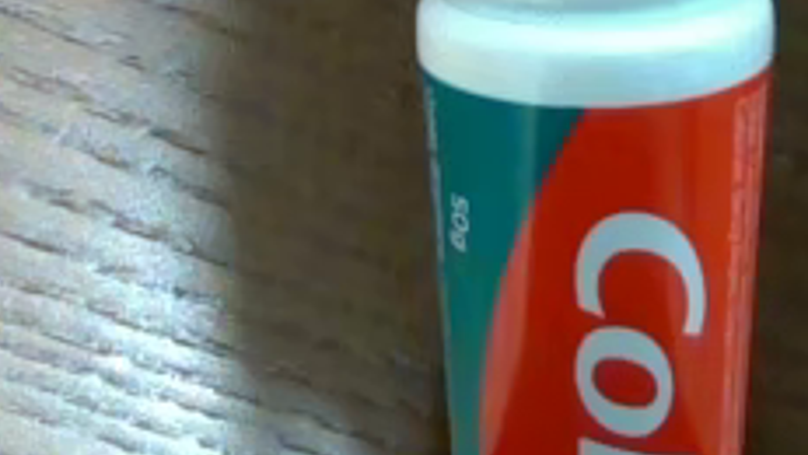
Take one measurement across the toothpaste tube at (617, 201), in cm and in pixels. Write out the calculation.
Real span: about 1.9 cm
Edge pixels: (438, 201), (757, 201)
Apparent span = 757 - 438 = 319 px
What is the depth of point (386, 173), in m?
0.09
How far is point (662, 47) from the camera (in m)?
0.06
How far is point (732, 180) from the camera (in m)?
0.07
